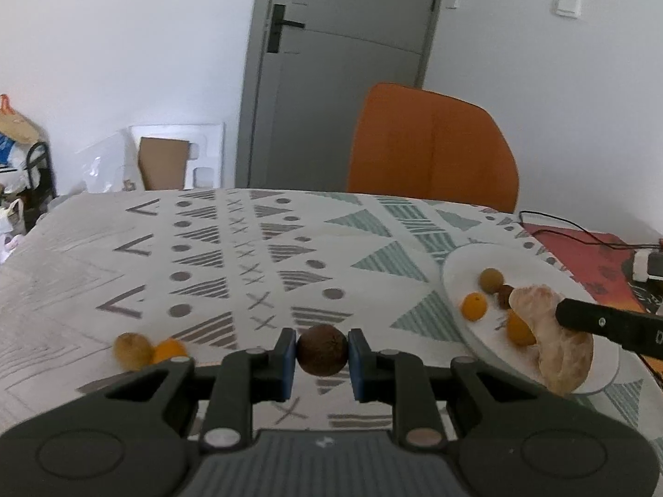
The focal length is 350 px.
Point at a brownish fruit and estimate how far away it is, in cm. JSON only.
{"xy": [320, 346], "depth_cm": 13.3}
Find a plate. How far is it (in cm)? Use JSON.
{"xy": [521, 269], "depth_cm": 34.9}
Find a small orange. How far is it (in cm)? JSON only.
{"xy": [169, 348], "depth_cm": 20.4}
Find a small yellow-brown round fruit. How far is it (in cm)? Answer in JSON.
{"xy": [474, 302], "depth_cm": 28.8}
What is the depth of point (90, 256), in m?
0.286
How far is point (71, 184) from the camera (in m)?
1.400
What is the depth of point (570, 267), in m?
0.455
